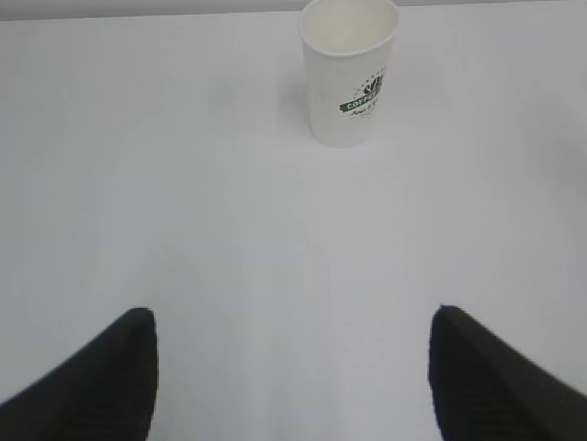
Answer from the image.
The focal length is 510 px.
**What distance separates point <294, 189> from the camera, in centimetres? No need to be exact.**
46 cm.

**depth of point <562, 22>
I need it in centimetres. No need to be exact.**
60 cm.

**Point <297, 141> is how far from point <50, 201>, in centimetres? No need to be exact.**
23 cm.

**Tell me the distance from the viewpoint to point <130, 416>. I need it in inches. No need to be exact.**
4 in.

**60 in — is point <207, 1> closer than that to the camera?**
Yes.

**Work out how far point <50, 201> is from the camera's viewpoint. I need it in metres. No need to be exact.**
0.45 m.

